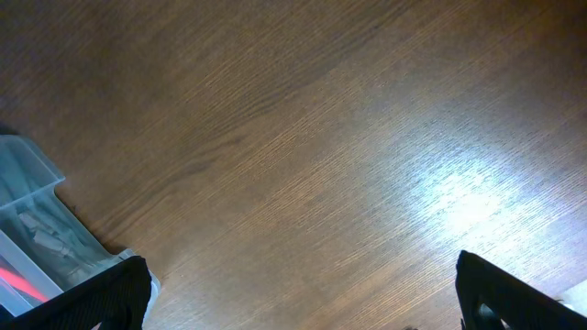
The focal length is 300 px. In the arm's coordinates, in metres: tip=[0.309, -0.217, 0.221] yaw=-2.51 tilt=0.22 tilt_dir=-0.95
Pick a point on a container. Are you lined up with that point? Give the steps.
Container: at (53, 256)
Spot straight below the gripper: (291, 151)
Offset right in the image: about -0.263 m
Offset up in the image: about -0.116 m
Image right, in the arm's axes = (cos(yaw), sin(yaw)) = (cos(-2.51), sin(-2.51)) = (-0.807, -0.590)
Image up, in the arm's axes = (-sin(yaw), cos(yaw)) = (0.590, -0.807)
Move = offset right * image right + offset up * image up = -0.263 * (-0.807, -0.590) + (-0.116) * (0.590, -0.807) = (0.144, 0.249) m
New position = tip + move = (0.309, -0.217) + (0.144, 0.249) = (0.453, 0.032) m
Length of the move = sqrt(0.144^2 + 0.249^2) = 0.288 m
Lined up (within 0.02 m)? 0.288 >= 0.02, so no
